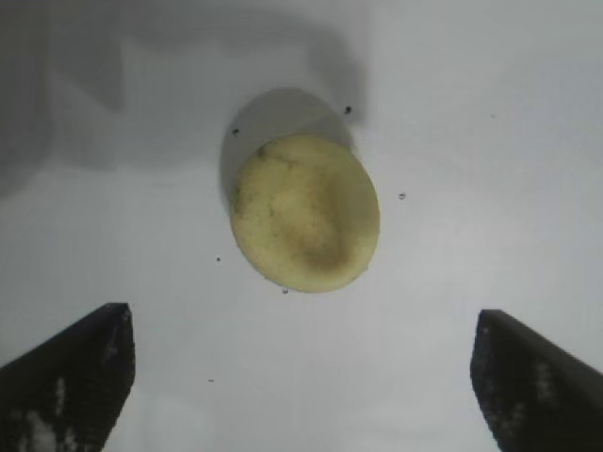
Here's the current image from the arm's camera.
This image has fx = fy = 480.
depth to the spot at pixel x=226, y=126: 0.20 m
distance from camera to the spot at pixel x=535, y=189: 0.20 m
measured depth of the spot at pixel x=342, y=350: 0.22 m
